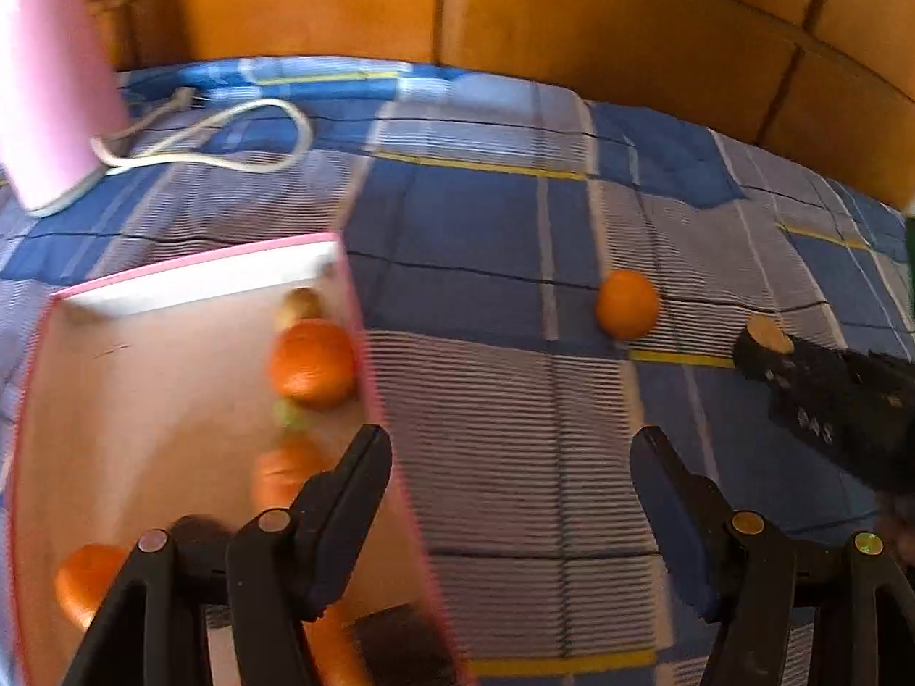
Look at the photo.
Query: Does the round orange citrus fruit at (627, 297) measure wider than 2 inches across?
Result: No
Query: Which lies at a shorter distance from the camera: the shallow pink-edged cardboard tray or the round orange citrus fruit at (627, 297)?
Result: The shallow pink-edged cardboard tray
